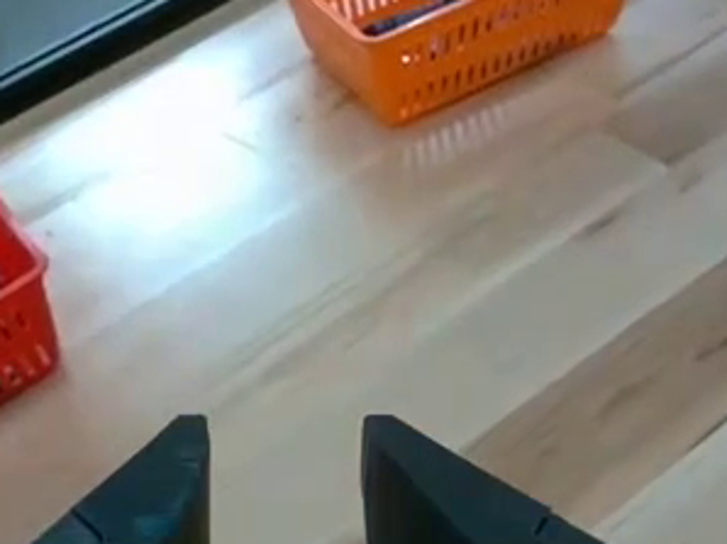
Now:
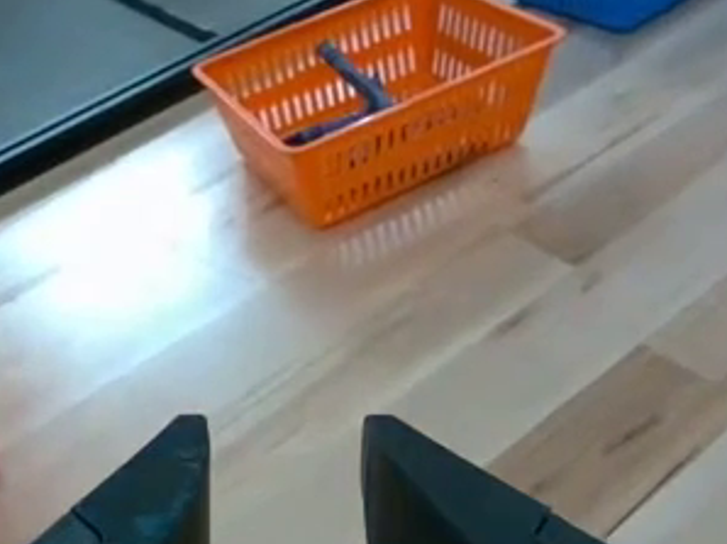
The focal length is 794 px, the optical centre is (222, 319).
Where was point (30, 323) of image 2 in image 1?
[96, 220]
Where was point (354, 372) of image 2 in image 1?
[431, 273]
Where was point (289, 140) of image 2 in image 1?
[365, 30]
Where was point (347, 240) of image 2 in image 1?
[423, 137]
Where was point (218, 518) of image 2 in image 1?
[290, 417]
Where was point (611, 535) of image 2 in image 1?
[694, 450]
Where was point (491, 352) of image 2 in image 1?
[577, 254]
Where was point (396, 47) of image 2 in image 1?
out of view
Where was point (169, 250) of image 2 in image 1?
[235, 147]
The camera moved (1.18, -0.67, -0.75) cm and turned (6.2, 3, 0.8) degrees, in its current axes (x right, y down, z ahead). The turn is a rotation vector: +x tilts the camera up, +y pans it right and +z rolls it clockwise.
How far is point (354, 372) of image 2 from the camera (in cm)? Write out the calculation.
Match in image 1: (431, 273)
Lens distortion: small
Without the rotation = (431, 273) rotated by (-6.2, -3, -0.8) degrees = (387, 356)
Shift in x = 387 − 354 = 33 px
Pixels from centre = 387 − 222 = 165 px
Depth = (focal length × move right − pixels from centre × move ahead) / shift = (794 × 1.18 − 165 × (-0.75)) / 33 = (936.92 − (-123.75)) / 33 = 1060.67 / 33 = 32.1 cm
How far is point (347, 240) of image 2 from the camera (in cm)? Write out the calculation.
Match in image 1: (423, 137)
Lens distortion: small
Without the rotation = (423, 137) rotated by (-6.2, -3, -0.8) degrees = (374, 225)
Shift in x = 374 − 347 = 27 px
Pixels from centre = 374 − 222 = 152 px
Depth = (focal length × move right − pixels from centre × move ahead) / shift = (794 × 1.18 − 152 × (-0.75)) / 27 = (936.92 − (-114)) / 27 = 1050.92 / 27 = 38.9 cm
